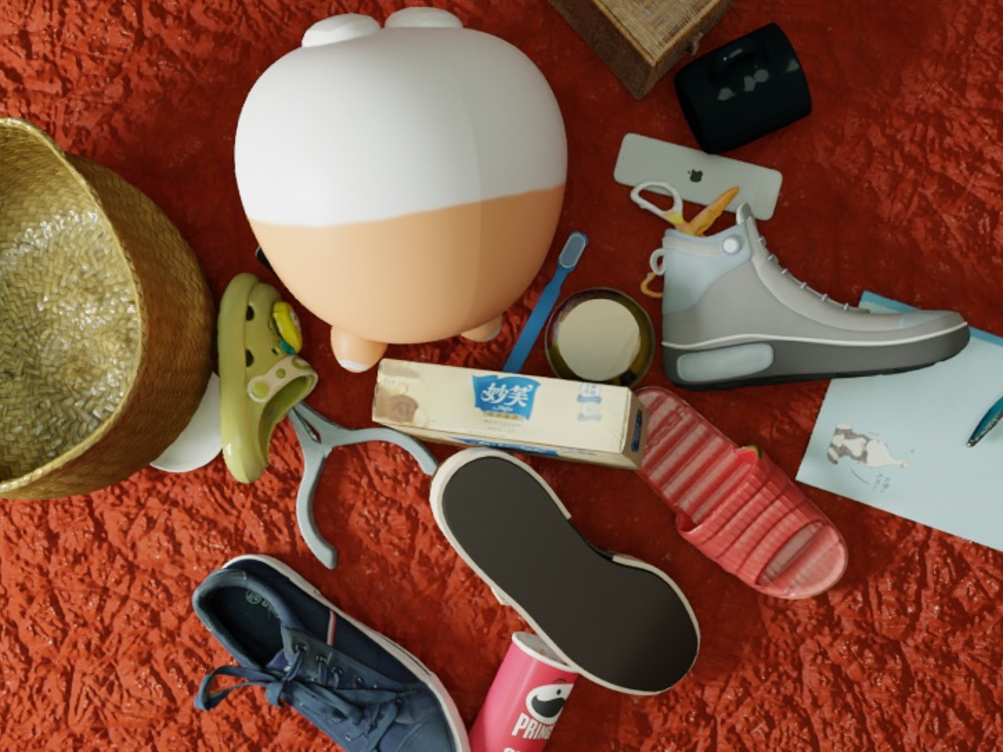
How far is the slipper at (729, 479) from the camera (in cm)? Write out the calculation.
Edges: (636, 394), (847, 564)
Actual size across the line of sight: about 23.9 cm
Size in the image = sqrt((847 - 636)^2 + (564 - 394)^2) = 271 px
Focal length: about 1270 px
Depth = focal length * actual size / size in the image = 1270 * 23.9 / 271 = 112.0 cm
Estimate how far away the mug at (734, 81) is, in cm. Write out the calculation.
Edges: (684, 117), (801, 63)
Actual size across the line of sight: about 10.9 cm
Size in the image = sqrt((801 - 684)^2 + (117 - 63)^2) = 129 px
Depth = focal length * actual size / size in the image = 1270 * 10.9 / 129 = 107.3 cm
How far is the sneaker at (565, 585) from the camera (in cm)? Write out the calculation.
Edges: (435, 474), (685, 674)
Actual size across the line of sight: about 28.3 cm
Size in the image = sqrt((685 - 435)^2 + (674 - 474)^2) = 320 px
Depth = focal length * actual size / size in the image = 1270 * 28.3 / 320 = 112.3 cm
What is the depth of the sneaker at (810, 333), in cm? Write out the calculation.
Edges: (661, 353), (969, 327)
Actual size across the line of sight: about 26.4 cm
Size in the image = sqrt((969 - 661)^2 + (353 - 327)^2) = 309 px
Depth = focal length * actual size / size in the image = 1270 * 26.4 / 309 = 108.5 cm
